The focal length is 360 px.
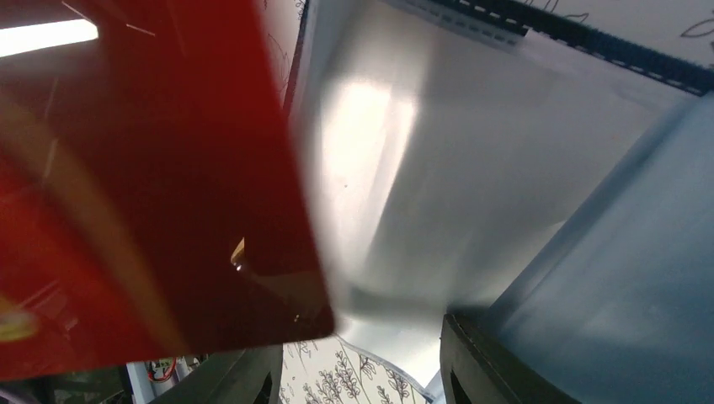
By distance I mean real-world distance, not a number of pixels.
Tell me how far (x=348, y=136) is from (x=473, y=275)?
0.056 metres

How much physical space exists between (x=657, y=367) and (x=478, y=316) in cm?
3.8

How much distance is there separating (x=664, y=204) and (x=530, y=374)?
0.038 meters

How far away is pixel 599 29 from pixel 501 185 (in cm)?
3.5

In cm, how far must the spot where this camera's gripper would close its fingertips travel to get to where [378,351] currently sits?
3.5

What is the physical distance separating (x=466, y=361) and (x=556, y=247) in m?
0.032

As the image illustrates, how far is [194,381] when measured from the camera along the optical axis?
61 mm

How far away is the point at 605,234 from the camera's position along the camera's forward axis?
0.232 feet

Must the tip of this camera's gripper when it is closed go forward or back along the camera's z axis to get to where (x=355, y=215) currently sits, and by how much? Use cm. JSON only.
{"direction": "forward", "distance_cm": 2.3}

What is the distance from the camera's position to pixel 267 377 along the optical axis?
0.083 m

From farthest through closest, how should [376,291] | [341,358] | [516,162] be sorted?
[341,358], [376,291], [516,162]

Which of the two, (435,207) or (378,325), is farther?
(378,325)

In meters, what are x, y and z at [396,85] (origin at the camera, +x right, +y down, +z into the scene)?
(0.010, -0.033, 0.100)

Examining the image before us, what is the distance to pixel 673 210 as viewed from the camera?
0.062 meters

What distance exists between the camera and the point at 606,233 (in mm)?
71

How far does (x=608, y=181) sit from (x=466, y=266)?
3.9cm

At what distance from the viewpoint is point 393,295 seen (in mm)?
114

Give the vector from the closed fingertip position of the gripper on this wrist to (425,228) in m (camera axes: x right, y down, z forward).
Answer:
(0.017, -0.027, 0.005)

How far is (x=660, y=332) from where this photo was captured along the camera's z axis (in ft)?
0.218

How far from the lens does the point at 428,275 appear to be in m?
0.104

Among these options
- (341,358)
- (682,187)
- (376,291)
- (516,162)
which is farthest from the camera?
(341,358)

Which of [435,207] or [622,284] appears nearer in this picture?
[622,284]

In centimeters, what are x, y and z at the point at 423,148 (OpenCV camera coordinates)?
(1.7, -1.5, 9.7)

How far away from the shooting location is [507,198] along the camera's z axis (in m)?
0.084

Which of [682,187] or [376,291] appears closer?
[682,187]

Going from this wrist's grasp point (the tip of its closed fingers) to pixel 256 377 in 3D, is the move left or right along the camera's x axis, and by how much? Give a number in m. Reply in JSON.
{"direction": "left", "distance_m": 0.023}

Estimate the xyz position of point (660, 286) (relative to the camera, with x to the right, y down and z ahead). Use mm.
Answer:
(55, 15, 65)
